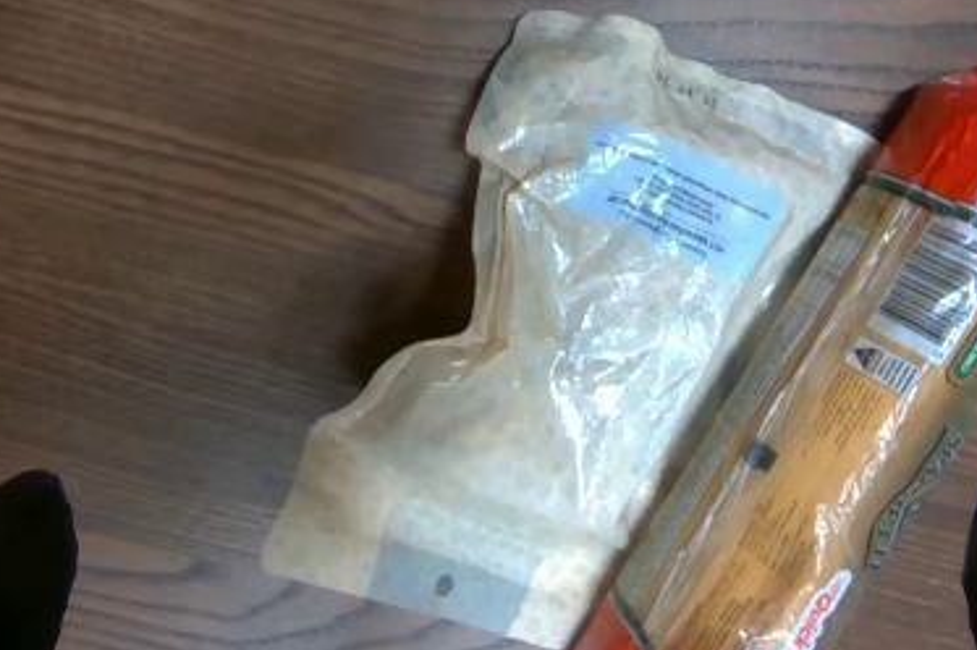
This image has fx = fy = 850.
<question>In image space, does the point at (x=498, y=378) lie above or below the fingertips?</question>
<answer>above</answer>
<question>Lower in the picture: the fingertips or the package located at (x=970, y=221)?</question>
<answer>the fingertips</answer>
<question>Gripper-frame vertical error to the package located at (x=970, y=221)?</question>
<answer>down by 4.7 centimetres</answer>
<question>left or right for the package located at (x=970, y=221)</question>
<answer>right</answer>
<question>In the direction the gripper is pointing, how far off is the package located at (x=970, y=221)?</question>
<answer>around 17.5 centimetres</answer>
